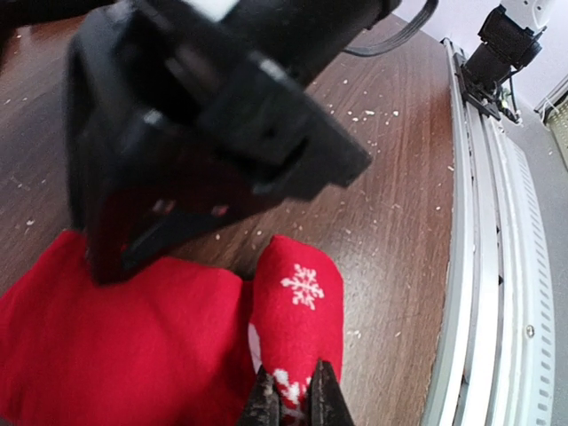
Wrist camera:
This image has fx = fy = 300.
**Question:** Is more or less of the plain red fabric located at 148,351 found on the photo's left half than on its right half?
**Answer:** more

**Question:** If this image were split down the middle into two tiles, which tile would lack the part of the plain red fabric located at 148,351, right or left?
**Answer:** right

